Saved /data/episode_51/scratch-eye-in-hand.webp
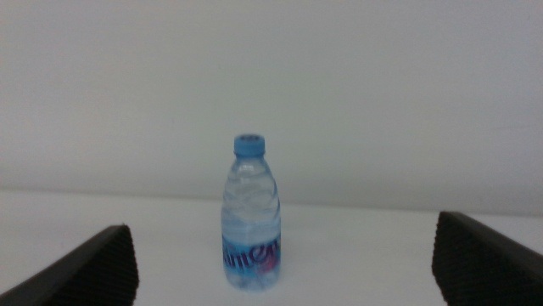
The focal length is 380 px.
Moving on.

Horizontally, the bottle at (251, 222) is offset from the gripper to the left.
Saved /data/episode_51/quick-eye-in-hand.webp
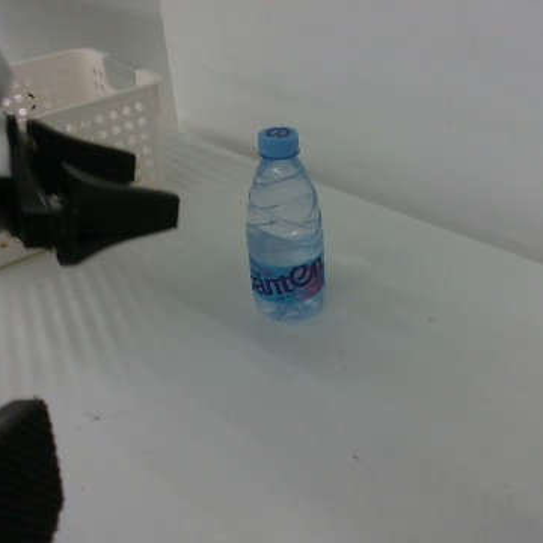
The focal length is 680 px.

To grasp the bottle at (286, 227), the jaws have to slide left.
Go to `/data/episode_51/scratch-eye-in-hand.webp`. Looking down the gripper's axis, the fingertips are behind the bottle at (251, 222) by 23 cm.
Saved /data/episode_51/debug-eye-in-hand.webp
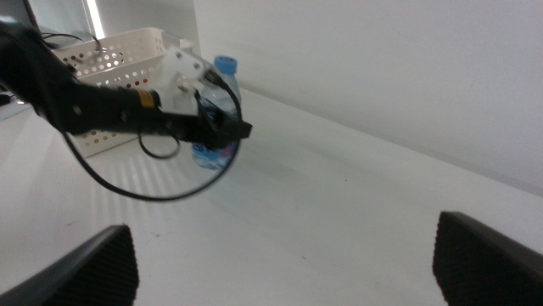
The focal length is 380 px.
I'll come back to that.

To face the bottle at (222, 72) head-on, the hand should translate 7 cm left and 0 cm up.
